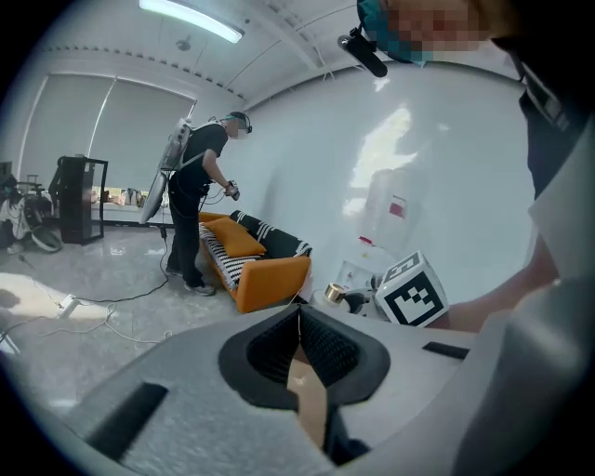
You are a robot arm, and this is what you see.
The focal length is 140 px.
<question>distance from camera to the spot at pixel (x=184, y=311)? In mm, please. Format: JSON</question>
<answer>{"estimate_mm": 850}</answer>
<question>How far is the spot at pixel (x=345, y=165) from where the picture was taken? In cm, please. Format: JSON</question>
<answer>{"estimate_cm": 114.6}</answer>
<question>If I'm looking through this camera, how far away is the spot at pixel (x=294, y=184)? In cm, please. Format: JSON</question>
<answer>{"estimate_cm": 152.4}</answer>
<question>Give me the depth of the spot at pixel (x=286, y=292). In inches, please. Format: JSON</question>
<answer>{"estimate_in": 47.3}</answer>
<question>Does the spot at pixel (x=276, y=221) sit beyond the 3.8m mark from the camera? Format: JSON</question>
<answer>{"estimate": false}</answer>
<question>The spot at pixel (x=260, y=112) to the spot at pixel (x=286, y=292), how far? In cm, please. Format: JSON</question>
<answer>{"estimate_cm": 309.0}</answer>
